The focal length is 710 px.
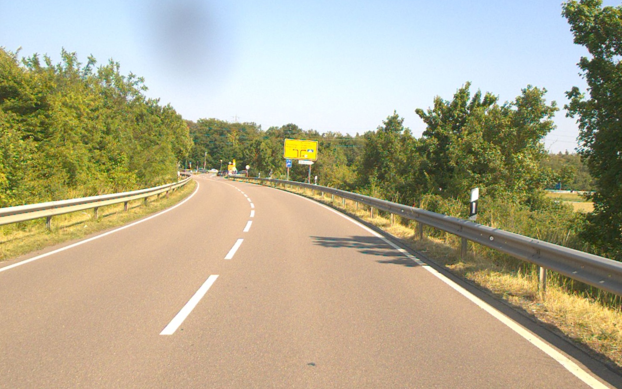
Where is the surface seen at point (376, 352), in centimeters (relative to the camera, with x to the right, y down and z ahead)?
(56, 130, 612)

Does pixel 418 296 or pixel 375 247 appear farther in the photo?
pixel 375 247

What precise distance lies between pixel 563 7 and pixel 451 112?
17.7 m

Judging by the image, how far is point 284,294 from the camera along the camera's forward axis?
898cm

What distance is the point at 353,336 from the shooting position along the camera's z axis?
6.72m

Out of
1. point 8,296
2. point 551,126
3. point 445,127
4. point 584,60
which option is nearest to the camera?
point 8,296

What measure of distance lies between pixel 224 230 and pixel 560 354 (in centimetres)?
1304

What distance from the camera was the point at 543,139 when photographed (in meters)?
23.9

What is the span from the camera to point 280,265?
38.2 feet

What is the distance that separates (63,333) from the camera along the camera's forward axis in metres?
6.73

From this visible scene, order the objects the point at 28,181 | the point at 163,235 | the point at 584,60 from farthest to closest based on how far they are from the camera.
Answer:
the point at 28,181, the point at 163,235, the point at 584,60

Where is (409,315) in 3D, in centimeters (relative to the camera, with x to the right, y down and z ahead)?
(107, 125, 778)

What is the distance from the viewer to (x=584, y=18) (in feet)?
42.4

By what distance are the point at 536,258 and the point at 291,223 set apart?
1282 centimetres

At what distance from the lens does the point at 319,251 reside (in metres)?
14.0

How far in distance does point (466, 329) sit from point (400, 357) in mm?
1400

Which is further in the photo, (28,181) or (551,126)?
(551,126)

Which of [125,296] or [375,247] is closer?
[125,296]

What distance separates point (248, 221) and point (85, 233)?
6096 mm

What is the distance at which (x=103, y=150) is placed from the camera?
3321 centimetres

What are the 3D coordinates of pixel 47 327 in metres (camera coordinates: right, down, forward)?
(-2.51, 1.21, 6.79)

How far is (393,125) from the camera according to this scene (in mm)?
49534

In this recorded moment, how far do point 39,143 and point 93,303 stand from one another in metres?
17.7
